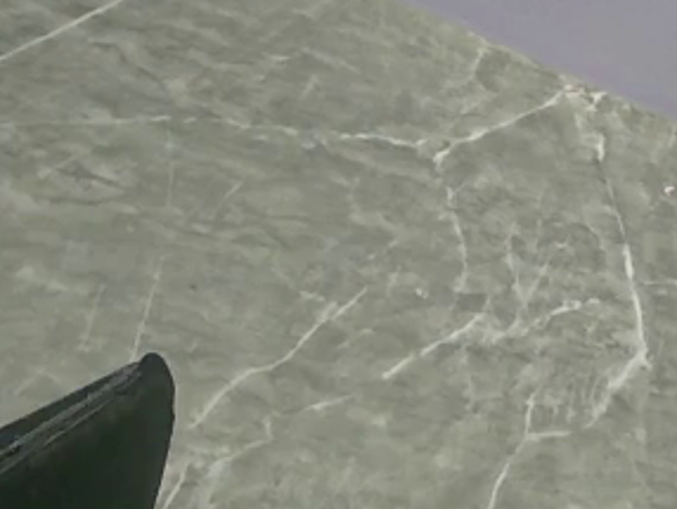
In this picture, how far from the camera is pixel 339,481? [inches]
approximately 17.2 inches
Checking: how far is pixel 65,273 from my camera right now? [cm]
approximately 46.2 centimeters
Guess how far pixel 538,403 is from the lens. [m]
approximately 0.502 meters
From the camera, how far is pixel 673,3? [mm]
approximately 670 millimeters
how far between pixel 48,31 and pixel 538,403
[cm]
approximately 35.2 centimeters
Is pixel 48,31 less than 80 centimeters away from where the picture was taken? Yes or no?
yes
